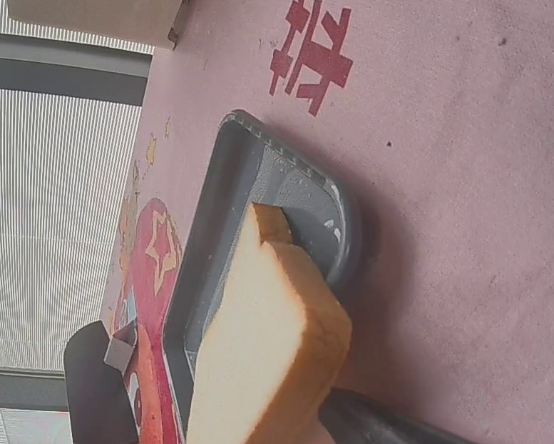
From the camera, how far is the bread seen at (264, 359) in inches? 3.7 inches
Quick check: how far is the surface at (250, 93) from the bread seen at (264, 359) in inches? 5.2 inches
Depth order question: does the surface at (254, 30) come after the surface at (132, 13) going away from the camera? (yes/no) no
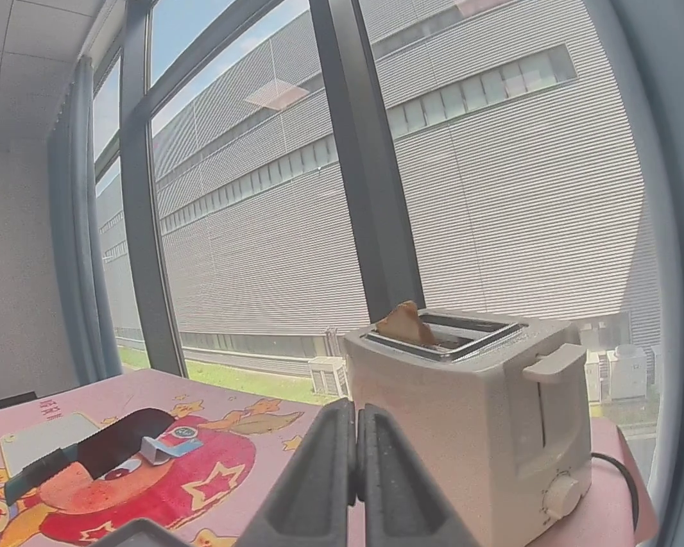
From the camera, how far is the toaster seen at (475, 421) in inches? 7.3 inches
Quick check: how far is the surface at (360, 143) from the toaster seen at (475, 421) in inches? 25.1 inches
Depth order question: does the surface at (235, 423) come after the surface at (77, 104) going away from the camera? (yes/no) no
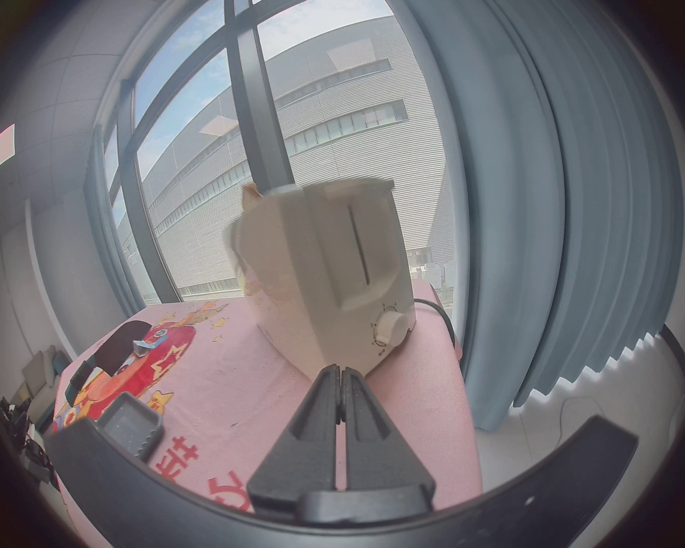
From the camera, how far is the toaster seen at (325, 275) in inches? 4.4 inches
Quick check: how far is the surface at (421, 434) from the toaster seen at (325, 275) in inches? 4.9 inches
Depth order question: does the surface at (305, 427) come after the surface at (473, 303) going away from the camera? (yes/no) no
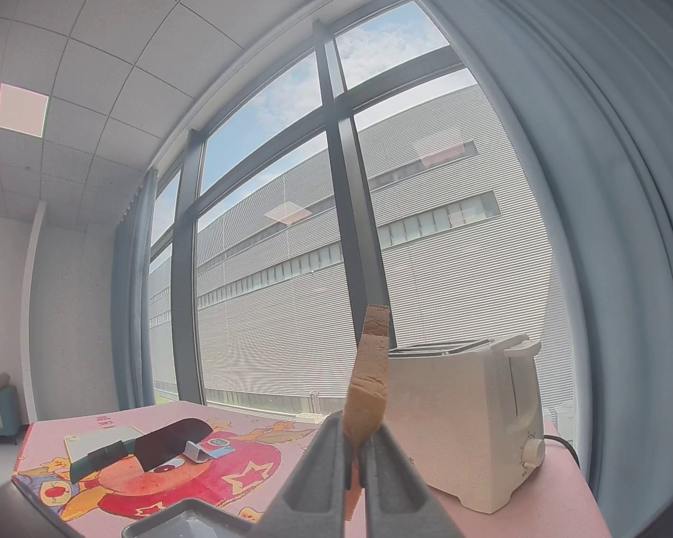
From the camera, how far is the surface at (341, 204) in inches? 33.3 inches
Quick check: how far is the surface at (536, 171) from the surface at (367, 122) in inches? 26.7 inches
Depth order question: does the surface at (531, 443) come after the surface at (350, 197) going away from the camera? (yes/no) no
